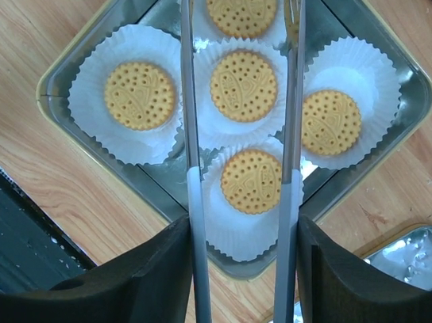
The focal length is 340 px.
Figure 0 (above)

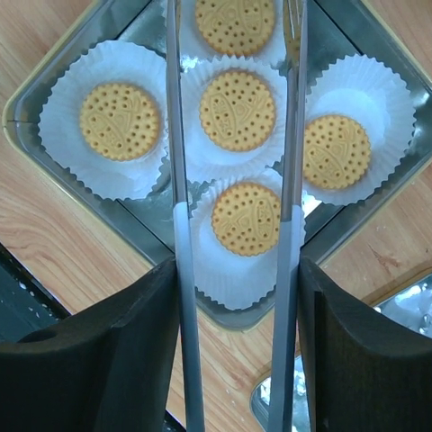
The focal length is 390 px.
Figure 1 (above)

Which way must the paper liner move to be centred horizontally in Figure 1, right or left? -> Right
